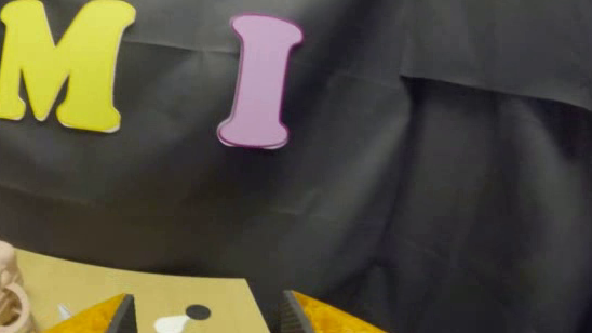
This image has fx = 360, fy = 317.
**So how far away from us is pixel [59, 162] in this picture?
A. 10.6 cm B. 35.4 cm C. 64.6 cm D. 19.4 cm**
C.

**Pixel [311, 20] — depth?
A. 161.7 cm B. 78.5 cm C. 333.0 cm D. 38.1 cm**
B.

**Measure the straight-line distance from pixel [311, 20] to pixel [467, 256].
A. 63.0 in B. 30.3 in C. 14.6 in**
B.

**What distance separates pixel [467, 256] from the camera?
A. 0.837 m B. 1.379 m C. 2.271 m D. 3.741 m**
A.

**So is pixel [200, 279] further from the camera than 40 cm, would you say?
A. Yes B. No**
A.

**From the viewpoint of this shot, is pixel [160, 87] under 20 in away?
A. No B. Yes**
A.

